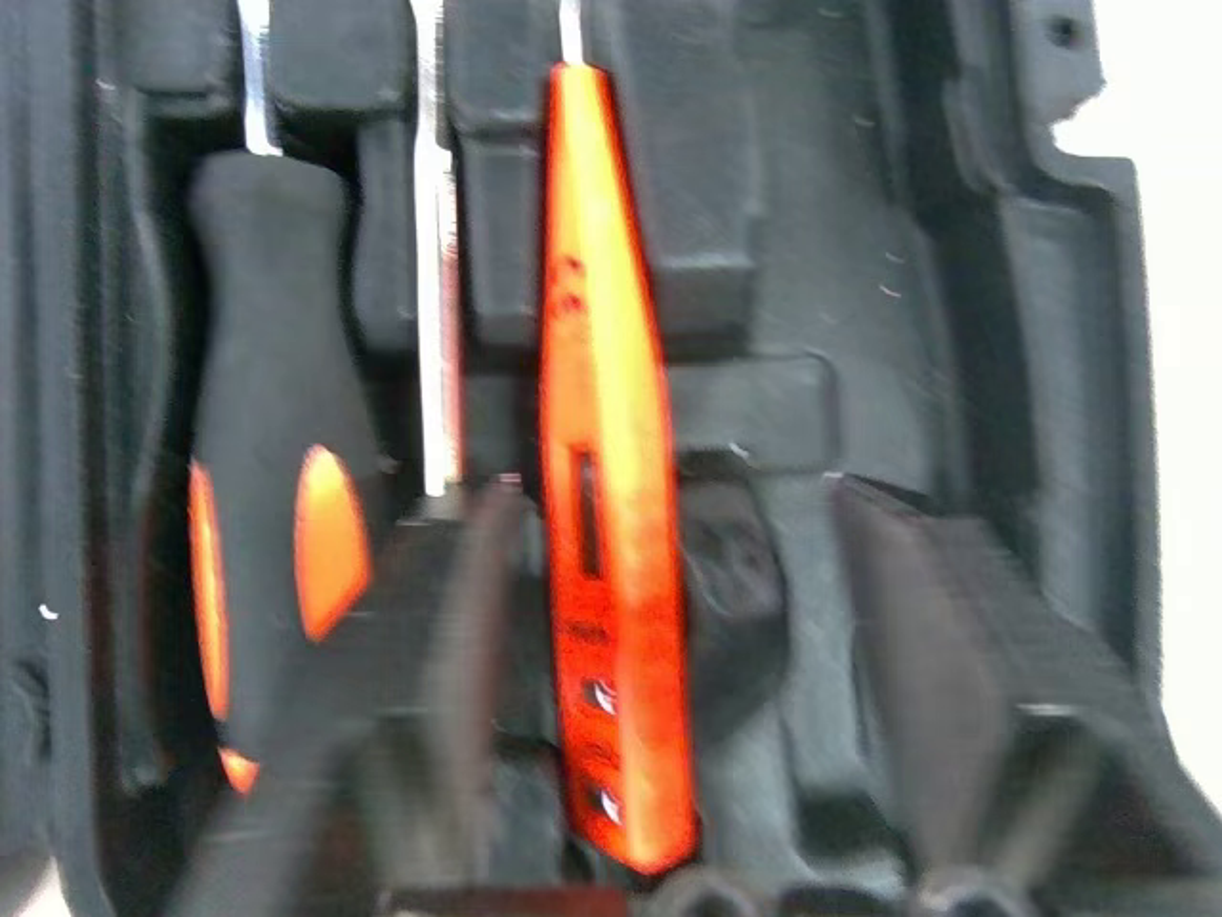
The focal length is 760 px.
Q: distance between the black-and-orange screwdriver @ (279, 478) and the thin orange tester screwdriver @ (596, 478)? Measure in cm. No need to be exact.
about 4 centimeters
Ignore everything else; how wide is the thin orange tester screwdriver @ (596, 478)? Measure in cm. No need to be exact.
about 2 centimeters
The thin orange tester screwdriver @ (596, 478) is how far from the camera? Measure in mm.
about 99 millimeters
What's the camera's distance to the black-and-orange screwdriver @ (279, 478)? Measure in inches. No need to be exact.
about 4 inches
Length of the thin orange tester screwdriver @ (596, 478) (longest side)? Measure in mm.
about 108 millimeters
